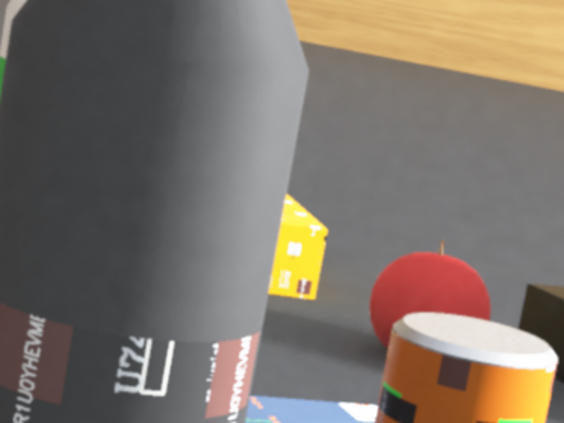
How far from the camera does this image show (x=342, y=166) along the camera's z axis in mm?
2163

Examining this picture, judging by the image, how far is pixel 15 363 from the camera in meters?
0.48

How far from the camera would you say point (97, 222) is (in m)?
0.47

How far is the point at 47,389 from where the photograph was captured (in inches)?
18.85

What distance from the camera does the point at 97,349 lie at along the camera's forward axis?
0.47m

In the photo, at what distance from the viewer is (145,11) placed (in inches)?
18.36

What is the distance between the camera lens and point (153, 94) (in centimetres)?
46.4

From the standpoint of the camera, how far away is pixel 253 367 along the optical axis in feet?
1.68

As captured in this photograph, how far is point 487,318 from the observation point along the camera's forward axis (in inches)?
46.27
